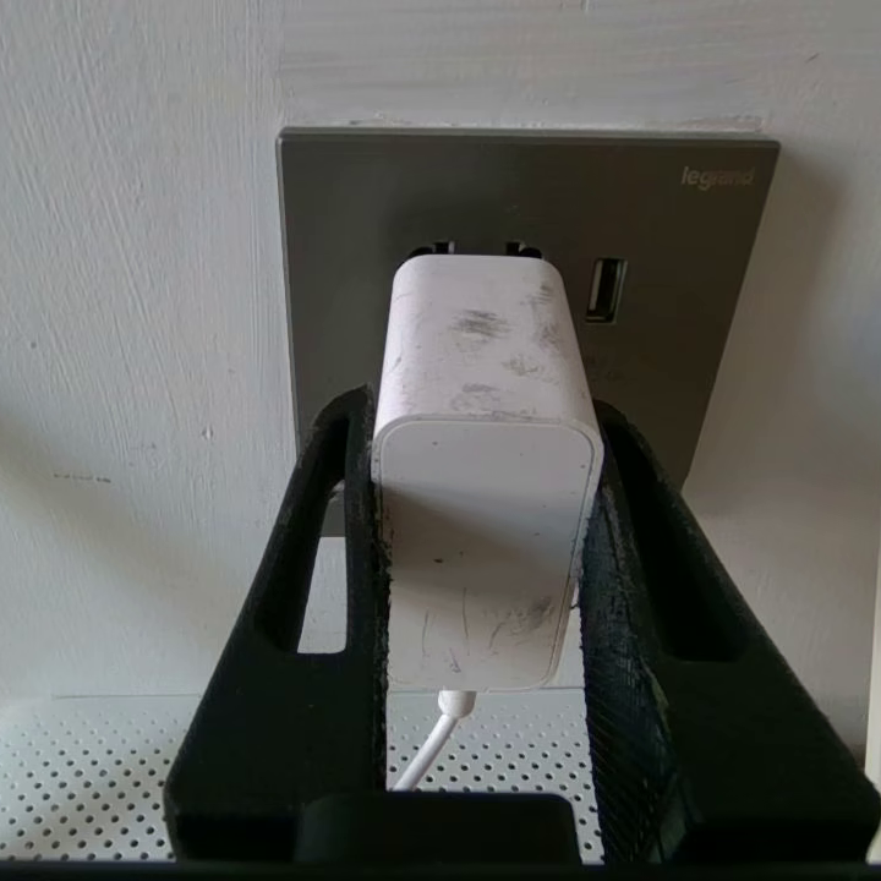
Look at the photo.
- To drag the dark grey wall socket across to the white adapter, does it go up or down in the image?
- Down
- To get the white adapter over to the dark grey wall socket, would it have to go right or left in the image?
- Right
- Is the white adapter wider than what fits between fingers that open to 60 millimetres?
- No
